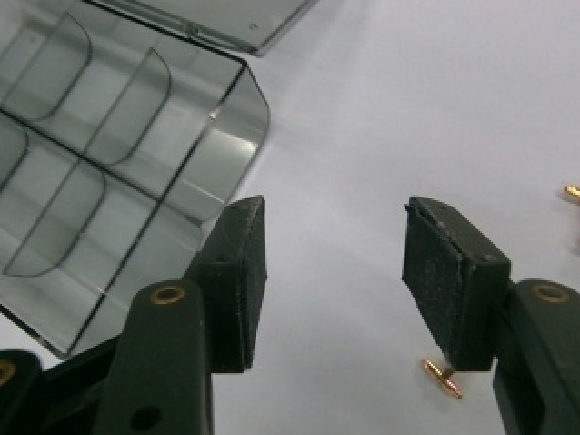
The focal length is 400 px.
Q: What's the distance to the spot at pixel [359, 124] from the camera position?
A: 17.8 cm from the camera.
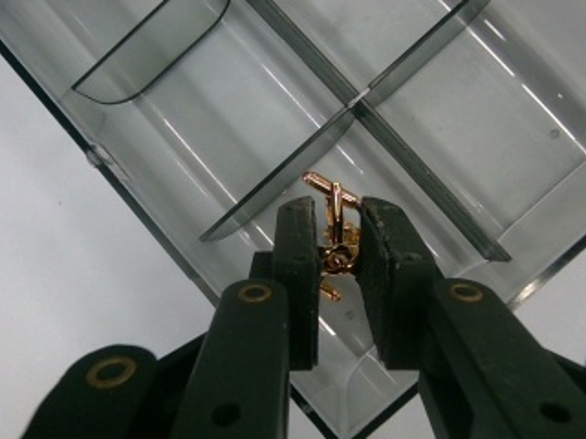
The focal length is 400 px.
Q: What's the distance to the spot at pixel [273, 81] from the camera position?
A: 13.1 cm from the camera.
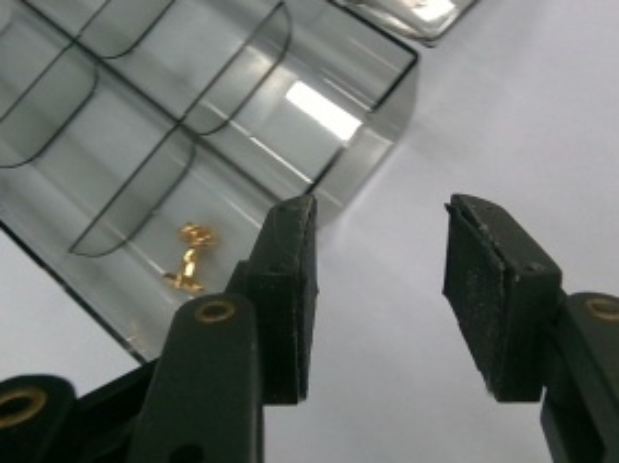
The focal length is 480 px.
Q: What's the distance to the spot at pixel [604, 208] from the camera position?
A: 16.1 cm from the camera.
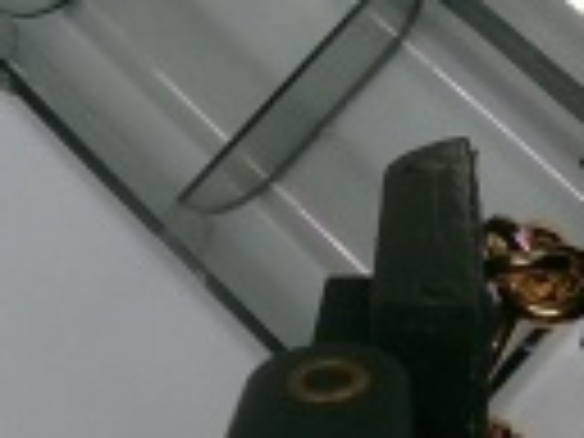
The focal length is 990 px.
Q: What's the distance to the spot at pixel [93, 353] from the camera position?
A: 20.1 cm from the camera.
